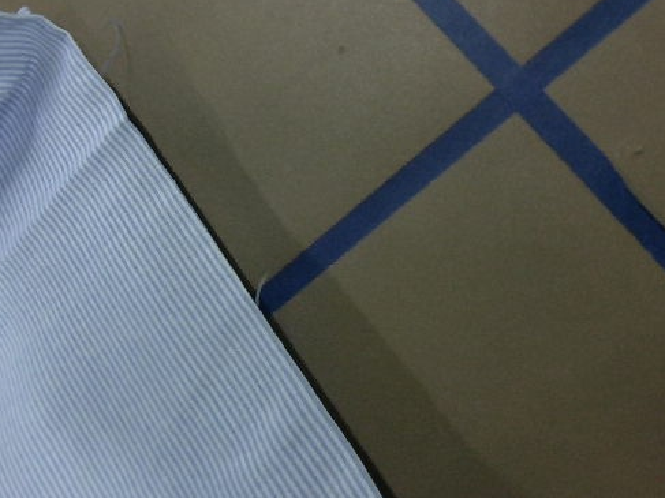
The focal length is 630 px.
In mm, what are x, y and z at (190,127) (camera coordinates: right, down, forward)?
(-54, -46, 235)

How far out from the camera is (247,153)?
22.7 cm

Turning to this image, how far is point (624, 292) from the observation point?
187 mm

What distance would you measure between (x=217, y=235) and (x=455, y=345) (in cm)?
9.2

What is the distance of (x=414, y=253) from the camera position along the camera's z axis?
0.676 feet

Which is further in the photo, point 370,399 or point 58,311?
point 58,311

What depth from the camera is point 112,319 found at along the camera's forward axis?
227 mm

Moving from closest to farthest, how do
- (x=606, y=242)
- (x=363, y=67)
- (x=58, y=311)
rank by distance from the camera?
(x=606, y=242) → (x=363, y=67) → (x=58, y=311)

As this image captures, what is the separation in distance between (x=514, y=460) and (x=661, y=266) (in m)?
0.071

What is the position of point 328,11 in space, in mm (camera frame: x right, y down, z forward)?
(-1, -84, 221)

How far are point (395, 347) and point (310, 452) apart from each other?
0.139 feet

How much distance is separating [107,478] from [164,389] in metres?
0.041

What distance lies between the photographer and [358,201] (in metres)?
0.213

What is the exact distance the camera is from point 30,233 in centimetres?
24.2

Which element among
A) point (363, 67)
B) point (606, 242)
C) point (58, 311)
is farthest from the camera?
point (58, 311)

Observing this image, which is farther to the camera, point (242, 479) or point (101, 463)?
point (101, 463)

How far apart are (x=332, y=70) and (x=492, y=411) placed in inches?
4.89

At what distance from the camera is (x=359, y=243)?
212 millimetres

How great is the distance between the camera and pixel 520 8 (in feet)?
0.659

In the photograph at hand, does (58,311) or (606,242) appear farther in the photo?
(58,311)

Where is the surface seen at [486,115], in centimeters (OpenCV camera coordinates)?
(4.9, -4.3, 20.2)

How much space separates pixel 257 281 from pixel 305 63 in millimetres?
80

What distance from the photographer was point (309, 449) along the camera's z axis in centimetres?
20.0
